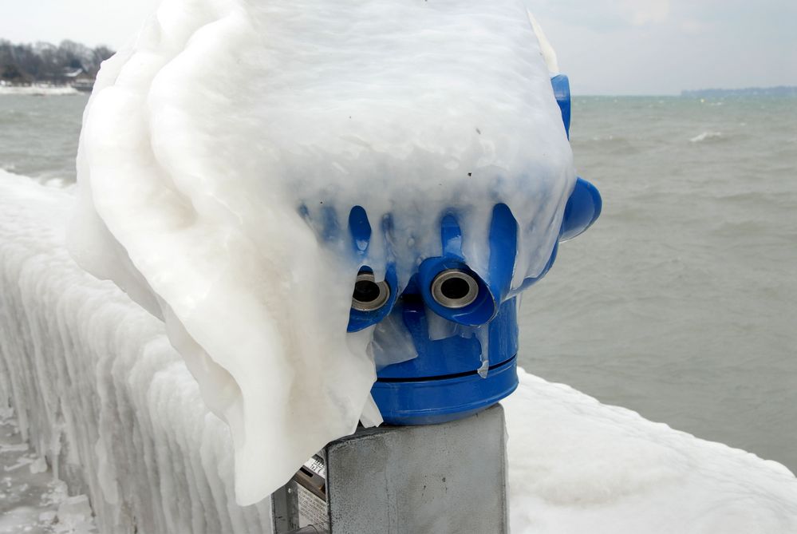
What's the depth of the blue plastic housing seen at <472, 324> in this frame, in centimetres? Roughly is fine. Digits only.
Answer:
99
